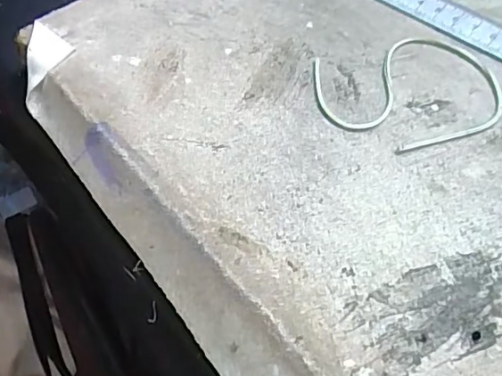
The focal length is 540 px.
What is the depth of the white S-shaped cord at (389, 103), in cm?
24.3
